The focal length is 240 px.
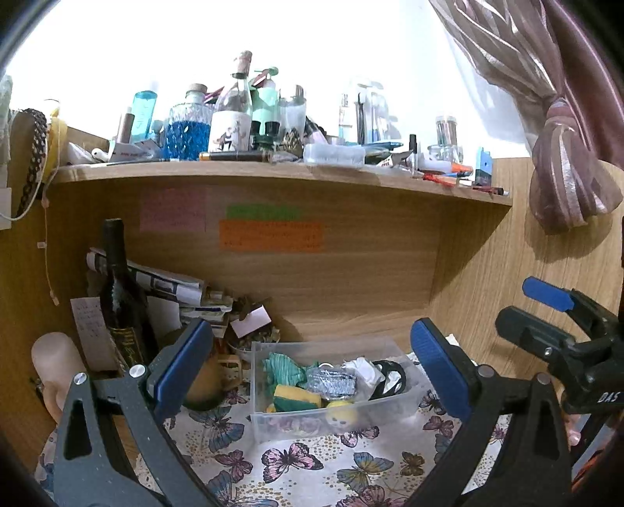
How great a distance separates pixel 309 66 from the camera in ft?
1.343

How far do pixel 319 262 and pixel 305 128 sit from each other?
0.266 m

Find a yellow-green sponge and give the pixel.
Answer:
(296, 398)

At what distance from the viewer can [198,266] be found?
0.439 m

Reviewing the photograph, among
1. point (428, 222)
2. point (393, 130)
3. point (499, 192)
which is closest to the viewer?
point (499, 192)

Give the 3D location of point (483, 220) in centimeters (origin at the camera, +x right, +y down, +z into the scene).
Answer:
(36.3, -6.8, 40.6)

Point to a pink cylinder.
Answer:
(55, 363)

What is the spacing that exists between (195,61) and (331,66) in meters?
0.304

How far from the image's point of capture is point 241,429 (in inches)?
10.32

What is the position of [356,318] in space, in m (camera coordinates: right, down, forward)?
(0.107, 0.157, 0.550)

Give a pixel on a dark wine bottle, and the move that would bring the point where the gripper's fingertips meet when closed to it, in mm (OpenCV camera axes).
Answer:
(121, 296), offset (-231, 19, 89)

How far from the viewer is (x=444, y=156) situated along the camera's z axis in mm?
382

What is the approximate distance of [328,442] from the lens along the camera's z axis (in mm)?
253

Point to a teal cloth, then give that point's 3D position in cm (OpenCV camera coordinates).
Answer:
[285,369], at (-4.2, 18.7, 35.0)

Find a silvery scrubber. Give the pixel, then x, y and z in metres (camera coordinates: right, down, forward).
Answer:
(332, 382), at (0.029, 0.185, 0.304)

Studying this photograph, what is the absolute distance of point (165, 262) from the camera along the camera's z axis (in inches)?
16.49

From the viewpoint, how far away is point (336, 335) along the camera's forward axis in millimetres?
548

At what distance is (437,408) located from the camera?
0.981 feet

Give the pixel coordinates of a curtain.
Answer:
(566, 176)

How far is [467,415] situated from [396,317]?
56.6cm

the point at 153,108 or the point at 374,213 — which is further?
the point at 374,213

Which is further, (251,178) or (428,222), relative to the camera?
(428,222)

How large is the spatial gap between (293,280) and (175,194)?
29.7 cm
